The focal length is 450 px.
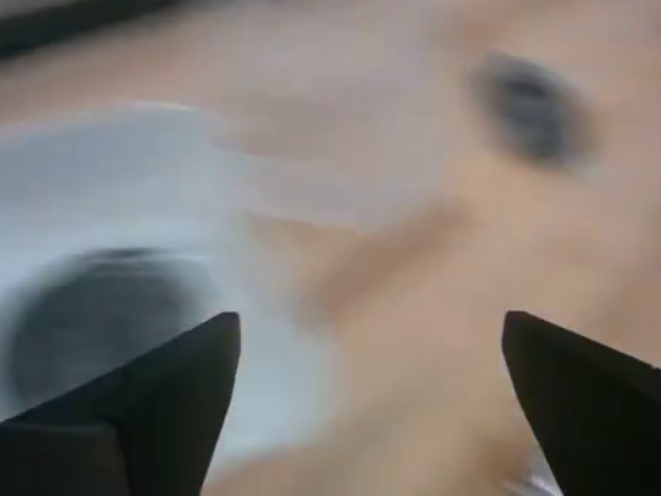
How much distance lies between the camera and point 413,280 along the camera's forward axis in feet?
0.92

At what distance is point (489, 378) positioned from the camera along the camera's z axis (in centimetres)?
27.1

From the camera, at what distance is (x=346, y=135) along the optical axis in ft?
0.99

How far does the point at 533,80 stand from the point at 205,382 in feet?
1.29

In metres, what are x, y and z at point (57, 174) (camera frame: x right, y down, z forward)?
(-0.144, -0.039, 0.236)

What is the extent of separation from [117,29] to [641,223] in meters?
0.41

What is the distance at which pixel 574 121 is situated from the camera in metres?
0.38

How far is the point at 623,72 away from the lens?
428 mm

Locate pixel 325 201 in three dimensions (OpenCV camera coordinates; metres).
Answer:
(-0.003, -0.029, 0.279)

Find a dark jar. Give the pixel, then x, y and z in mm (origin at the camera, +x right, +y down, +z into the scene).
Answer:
(101, 331), at (-111, 41, 217)

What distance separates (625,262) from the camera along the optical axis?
0.34m

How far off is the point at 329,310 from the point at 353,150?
111 millimetres

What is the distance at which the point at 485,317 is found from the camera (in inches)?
11.23

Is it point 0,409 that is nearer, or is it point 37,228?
point 0,409

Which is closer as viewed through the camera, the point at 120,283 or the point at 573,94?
the point at 120,283

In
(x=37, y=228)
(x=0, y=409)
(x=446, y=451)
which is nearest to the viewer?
(x=0, y=409)

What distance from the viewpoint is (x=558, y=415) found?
84mm

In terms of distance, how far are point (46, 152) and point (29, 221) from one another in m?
0.04
